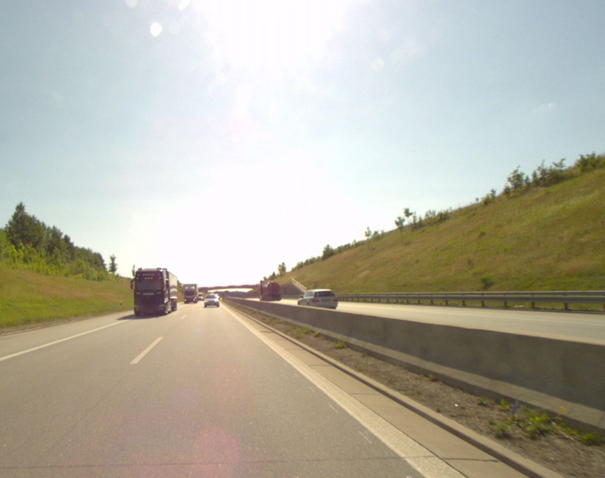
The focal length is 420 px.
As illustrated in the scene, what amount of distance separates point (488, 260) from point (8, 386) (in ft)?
128

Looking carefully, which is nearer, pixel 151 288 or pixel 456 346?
pixel 456 346

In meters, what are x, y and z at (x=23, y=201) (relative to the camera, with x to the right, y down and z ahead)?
(-52.83, -7.56, 71.04)

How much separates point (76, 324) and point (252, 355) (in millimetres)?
18798

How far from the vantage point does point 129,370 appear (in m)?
8.33

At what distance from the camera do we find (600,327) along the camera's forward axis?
52.2 feet

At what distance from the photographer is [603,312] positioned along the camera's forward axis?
69.9 ft

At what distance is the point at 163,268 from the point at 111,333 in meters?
15.1

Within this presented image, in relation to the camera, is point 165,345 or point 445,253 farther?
point 445,253

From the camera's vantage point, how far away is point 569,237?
3450cm

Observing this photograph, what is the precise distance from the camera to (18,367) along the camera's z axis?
8484 millimetres

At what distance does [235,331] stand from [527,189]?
59892 mm

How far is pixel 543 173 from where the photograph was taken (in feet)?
212

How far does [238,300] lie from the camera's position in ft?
173

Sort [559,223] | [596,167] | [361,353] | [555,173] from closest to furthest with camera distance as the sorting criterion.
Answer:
1. [361,353]
2. [559,223]
3. [596,167]
4. [555,173]

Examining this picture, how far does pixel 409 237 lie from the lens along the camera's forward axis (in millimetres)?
86113

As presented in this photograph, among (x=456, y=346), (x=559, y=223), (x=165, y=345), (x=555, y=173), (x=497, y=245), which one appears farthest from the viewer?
(x=555, y=173)

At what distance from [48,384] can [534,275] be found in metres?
30.7

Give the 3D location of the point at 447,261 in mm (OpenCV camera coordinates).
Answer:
(13824, 2695, 47702)

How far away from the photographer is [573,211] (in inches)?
1665

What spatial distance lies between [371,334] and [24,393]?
724 centimetres

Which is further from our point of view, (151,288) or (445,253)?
(445,253)

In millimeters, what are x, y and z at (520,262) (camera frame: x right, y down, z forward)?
(14848, 2068, 34845)
